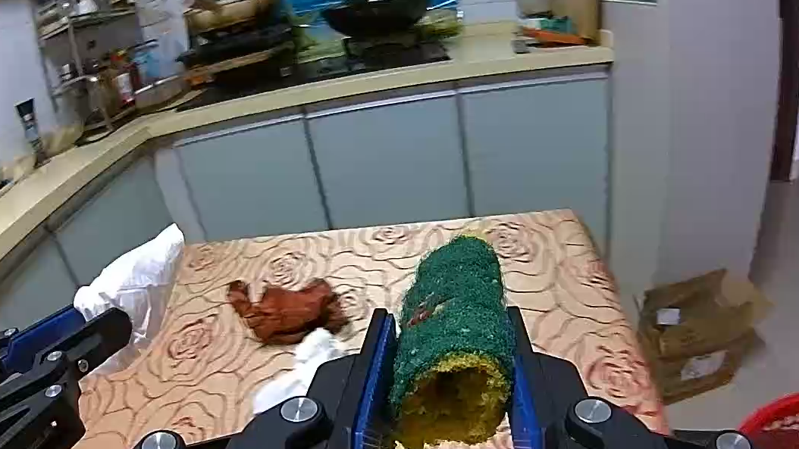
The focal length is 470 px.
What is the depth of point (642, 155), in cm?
98.6
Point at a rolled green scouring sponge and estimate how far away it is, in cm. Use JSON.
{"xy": [453, 341], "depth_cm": 9.4}
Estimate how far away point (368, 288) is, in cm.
47.0
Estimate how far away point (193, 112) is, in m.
1.002
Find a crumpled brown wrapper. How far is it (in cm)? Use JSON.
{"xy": [287, 311], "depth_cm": 37.8}
